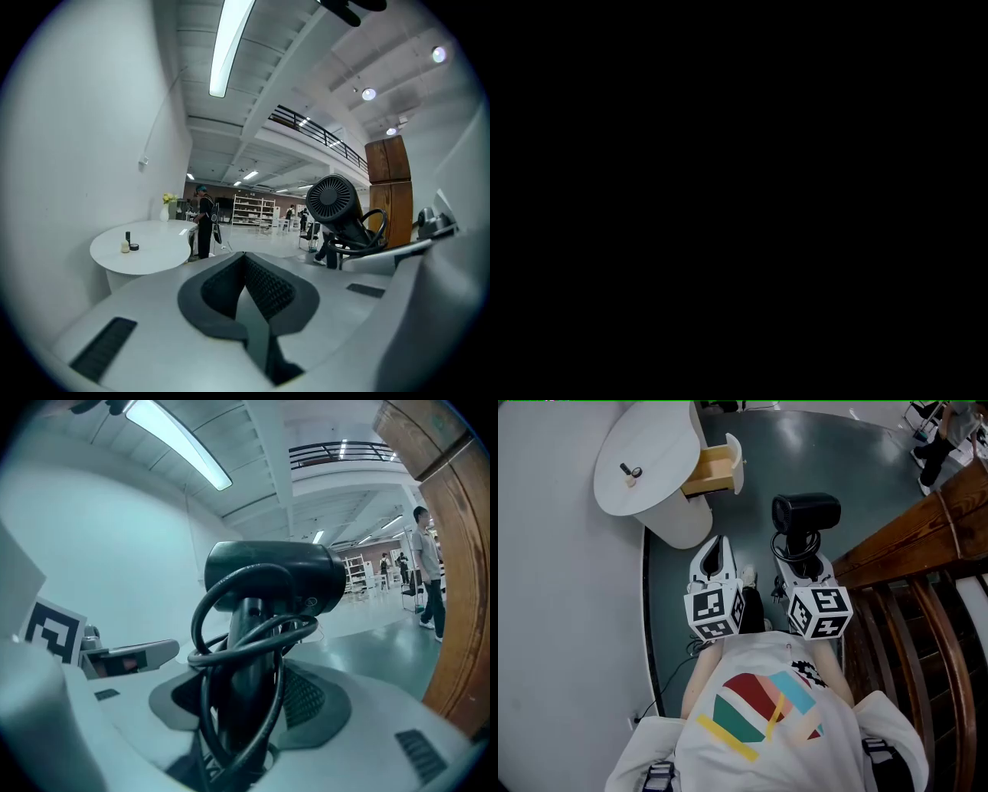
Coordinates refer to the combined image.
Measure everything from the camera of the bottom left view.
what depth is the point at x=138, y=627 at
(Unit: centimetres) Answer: It's roughly 66.3cm from the lens.
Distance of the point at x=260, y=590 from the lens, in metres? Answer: It's roughly 0.106m from the lens.
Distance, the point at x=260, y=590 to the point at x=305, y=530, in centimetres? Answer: ~449.5cm
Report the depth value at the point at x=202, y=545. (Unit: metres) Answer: I'd say 1.503m.
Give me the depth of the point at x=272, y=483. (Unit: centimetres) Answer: The point at x=272, y=483 sits about 152.0cm away.
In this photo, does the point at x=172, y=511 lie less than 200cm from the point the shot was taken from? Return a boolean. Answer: true
